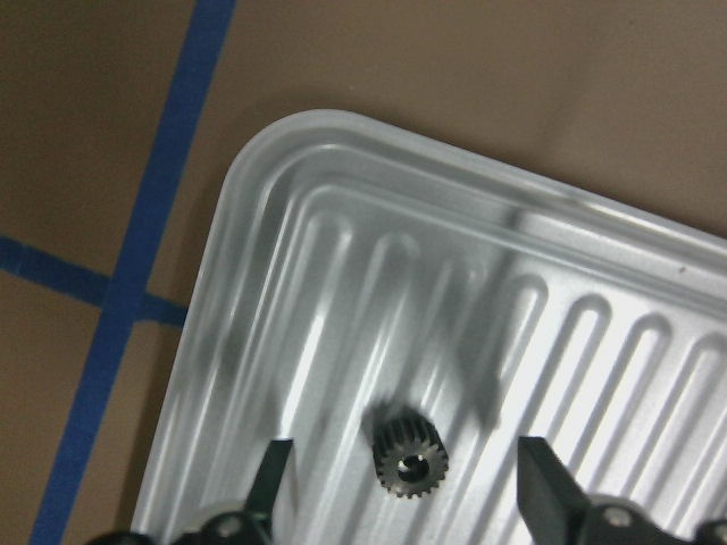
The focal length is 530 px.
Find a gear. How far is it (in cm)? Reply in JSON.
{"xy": [410, 454], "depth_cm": 15.7}
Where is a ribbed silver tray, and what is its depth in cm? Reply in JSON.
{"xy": [387, 266], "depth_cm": 15.4}
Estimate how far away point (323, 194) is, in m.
0.148
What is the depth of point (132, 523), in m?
0.172
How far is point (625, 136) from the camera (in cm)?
14.8
